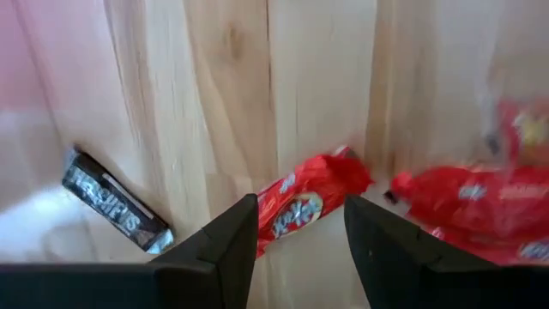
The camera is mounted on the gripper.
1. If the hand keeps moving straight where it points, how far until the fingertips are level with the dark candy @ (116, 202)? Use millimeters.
55 mm
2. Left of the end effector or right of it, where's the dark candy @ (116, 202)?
left
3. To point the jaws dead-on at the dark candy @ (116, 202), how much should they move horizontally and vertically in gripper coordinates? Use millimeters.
left by 111 mm, down by 30 mm
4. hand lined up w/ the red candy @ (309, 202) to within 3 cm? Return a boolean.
true
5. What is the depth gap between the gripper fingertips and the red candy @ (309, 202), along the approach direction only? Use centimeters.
2.3 cm
